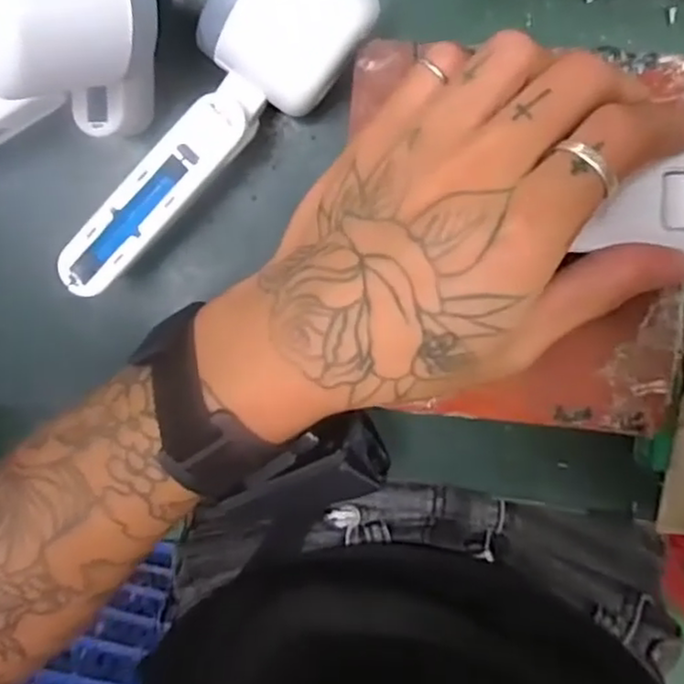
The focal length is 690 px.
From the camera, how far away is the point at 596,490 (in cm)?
33.6

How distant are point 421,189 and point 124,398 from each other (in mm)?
135

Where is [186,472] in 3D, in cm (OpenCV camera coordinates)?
(-5.6, 4.3, 25.2)

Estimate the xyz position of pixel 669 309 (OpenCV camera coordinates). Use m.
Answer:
(0.122, -0.017, 0.277)

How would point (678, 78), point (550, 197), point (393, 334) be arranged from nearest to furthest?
point (550, 197) → point (393, 334) → point (678, 78)

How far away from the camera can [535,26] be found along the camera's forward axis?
11.24 inches

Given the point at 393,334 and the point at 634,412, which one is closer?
the point at 393,334

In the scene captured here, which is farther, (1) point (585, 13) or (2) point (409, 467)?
(2) point (409, 467)

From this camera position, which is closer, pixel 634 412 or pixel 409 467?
pixel 634 412

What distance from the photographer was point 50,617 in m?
0.287

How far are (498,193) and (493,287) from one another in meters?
0.028

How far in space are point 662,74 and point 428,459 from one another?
18.8cm

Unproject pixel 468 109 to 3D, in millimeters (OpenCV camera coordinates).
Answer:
(40, -76, 216)

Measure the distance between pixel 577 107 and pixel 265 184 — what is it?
144 millimetres

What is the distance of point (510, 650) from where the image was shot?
392 millimetres

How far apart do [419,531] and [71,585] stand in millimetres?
231

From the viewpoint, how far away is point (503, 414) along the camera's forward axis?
0.946ft

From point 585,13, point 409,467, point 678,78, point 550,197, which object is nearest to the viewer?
point 550,197

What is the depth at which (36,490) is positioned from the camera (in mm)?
270

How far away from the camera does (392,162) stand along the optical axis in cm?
22.4

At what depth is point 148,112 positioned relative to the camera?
0.931ft

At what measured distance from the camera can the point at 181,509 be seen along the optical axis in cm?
27.7

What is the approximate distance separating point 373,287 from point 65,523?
149mm
